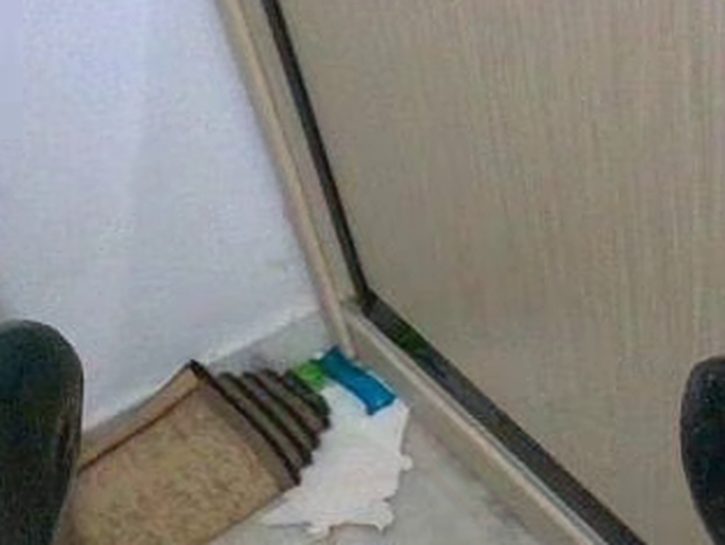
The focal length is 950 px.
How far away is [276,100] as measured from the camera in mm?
1071

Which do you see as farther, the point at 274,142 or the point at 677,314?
the point at 274,142

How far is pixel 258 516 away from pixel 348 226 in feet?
1.204

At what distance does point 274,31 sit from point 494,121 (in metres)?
0.402

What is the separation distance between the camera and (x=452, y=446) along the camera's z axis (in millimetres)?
1096

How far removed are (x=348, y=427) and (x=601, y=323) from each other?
0.576 meters

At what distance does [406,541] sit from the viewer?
3.411 feet

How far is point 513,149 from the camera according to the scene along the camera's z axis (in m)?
0.670

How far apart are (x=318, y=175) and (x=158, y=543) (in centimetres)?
46.9

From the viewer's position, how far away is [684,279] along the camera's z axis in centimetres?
56.0

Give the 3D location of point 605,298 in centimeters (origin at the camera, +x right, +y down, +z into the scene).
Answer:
(16.7, 1.9, 65.1)

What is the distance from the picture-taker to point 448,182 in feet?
2.617

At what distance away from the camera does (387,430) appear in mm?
1174

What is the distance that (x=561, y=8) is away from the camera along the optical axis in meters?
0.543

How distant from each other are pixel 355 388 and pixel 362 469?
134mm

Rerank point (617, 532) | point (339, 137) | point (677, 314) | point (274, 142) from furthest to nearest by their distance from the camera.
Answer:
point (274, 142)
point (339, 137)
point (617, 532)
point (677, 314)

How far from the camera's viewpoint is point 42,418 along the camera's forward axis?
0.087m

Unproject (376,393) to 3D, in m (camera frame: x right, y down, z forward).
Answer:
(0.018, 0.159, 1.219)

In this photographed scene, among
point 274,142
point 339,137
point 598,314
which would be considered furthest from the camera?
point 274,142

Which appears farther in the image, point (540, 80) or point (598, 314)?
point (598, 314)

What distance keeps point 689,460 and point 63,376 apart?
0.222ft

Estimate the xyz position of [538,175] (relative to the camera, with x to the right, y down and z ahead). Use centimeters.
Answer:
(12.1, -6.5, 65.4)

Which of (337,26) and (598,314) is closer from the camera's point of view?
(598,314)
